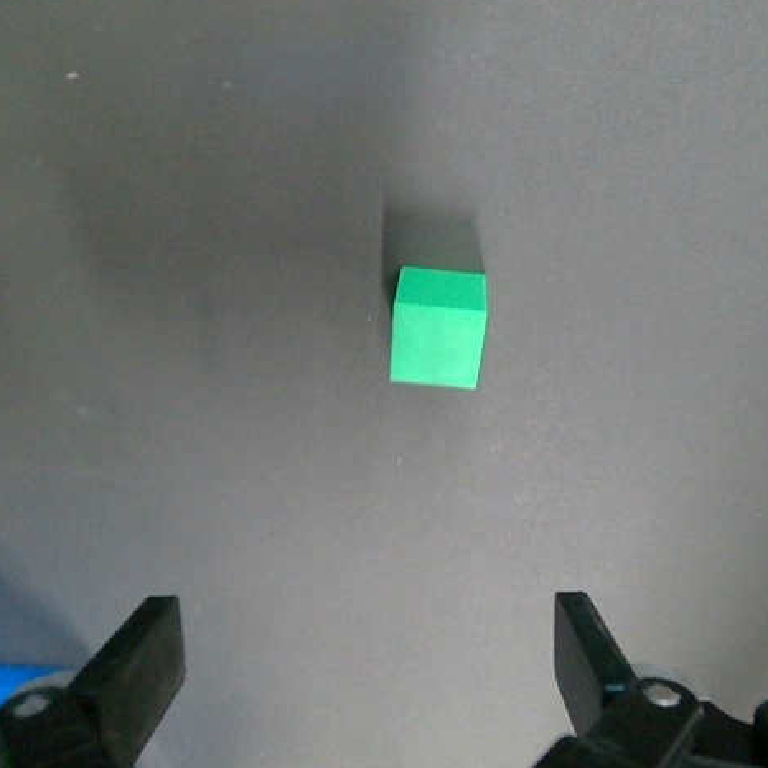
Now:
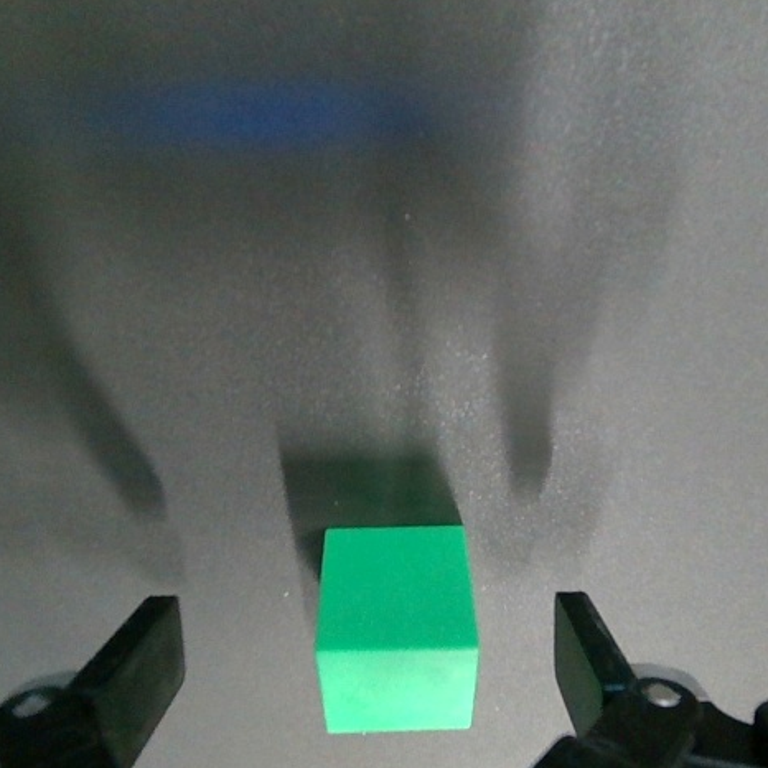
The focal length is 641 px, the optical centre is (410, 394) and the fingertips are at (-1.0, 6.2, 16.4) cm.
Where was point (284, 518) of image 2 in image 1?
[378, 255]
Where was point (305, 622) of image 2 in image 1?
[380, 338]
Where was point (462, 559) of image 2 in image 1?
[482, 290]
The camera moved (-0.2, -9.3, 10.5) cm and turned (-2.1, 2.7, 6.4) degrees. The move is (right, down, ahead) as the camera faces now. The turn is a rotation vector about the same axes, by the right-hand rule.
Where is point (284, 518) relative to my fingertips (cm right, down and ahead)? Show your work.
In image 1: (378, 255)
Lens distortion: small
Without the rotation = (378, 255) rotated by (2.1, -2.7, -6.4) degrees = (330, 236)
Parallax in y = 236 - 518 = -282 px
Pixels from centre = 236 - 394 = -158 px
Depth = (focal length * move down - pixels from centre * move ahead) / parallax = (641 * (-9.3) - (-158) * 10.5) / (-282) = (-5961.3 - (-1659)) / (-282) = -4302.3 / (-282) = 15.3 cm
Right of the camera = (x - centre x) * depth / focal length = (284 - 410) * 15.3 / 641 = -3.0 cm
Down from the camera = (y - centre y) * depth / focal length = (518 - 394) * 15.3 / 641 = 3.0 cm
Offset = (right, down, depth) - fingertips = (-3.0, 3.0, 15.3) - (-1.0, 6.2, 16.4) = (-2.0, -3.2, -1.1) cm
Between the fingers? no
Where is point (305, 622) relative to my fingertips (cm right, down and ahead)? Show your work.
In image 1: (380, 338)
Lens distortion: small
Without the rotation = (380, 338) rotated by (2.1, -2.7, -6.4) degrees = (342, 319)
Parallax in y = 319 - 622 = -303 px
Pixels from centre = 319 - 394 = -75 px
Depth = (focal length * move down - pixels from centre * move ahead) / parallax = (641 * (-9.3) - (-75) * 10.5) / (-303) = (-5961.3 - (-787.5)) / (-303) = -5173.8 / (-303) = 17.1 cm
Right of the camera = (x - centre x) * depth / focal length = (305 - 410) * 17.1 / 641 = -2.8 cm
Down from the camera = (y - centre y) * depth / focal length = (622 - 394) * 17.1 / 641 = 6.1 cm
Offset = (right, down, depth) - fingertips = (-2.8, 6.1, 17.1) - (-1.0, 6.2, 16.4) = (-1.8, -0.1, 0.7) cm
Between the fingers? maybe
